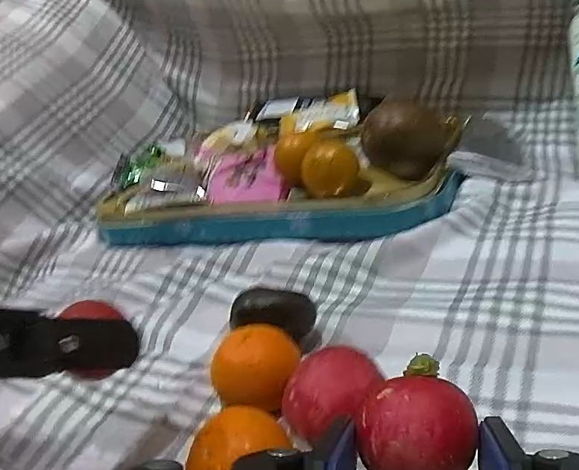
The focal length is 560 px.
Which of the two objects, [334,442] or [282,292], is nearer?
[334,442]

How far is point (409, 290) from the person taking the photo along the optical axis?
30.2 centimetres

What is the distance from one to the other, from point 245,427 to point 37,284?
1.045 ft

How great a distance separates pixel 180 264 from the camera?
0.377m

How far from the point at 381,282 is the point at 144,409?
14.9 cm

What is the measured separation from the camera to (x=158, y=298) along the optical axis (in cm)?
34.7

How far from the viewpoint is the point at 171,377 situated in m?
0.278

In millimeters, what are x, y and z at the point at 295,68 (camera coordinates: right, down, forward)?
(1, -173, 569)

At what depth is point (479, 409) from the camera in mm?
209

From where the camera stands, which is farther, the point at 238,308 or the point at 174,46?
the point at 174,46

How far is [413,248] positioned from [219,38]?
1.184 feet

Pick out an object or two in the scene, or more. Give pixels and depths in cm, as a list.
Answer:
- red radish-like fruit (417, 427): 11.8 cm
- dark oval fruit (270, 310): 25.8 cm

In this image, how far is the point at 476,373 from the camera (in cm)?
22.7

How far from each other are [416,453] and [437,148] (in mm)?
304

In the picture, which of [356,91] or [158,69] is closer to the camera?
[356,91]

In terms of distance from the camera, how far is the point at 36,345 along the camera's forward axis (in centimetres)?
15.5

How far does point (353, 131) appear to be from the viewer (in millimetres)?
484

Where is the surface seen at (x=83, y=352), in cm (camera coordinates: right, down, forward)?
(-7.0, 3.6, 17.4)
